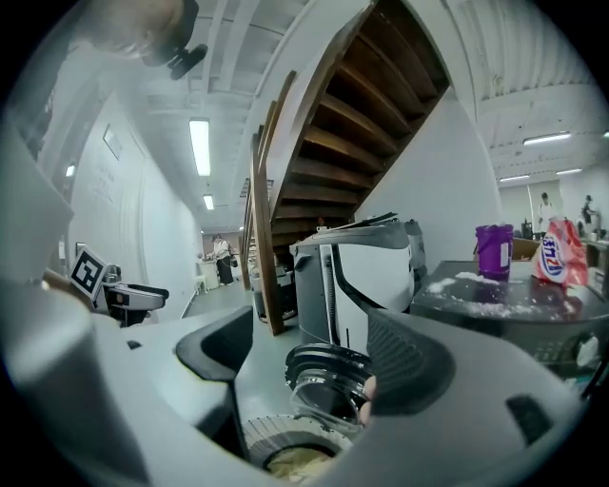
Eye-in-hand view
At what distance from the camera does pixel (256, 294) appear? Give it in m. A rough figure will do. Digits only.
1.7
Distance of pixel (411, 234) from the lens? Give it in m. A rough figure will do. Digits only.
1.0
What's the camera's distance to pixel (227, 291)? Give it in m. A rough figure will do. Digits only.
3.0
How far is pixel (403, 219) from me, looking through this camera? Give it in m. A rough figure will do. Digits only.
1.4
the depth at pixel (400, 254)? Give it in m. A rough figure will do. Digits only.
0.6
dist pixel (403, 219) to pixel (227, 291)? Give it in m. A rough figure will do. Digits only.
3.7
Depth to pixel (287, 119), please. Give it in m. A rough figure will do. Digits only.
1.1
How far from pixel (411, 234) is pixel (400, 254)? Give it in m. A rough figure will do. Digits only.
0.7
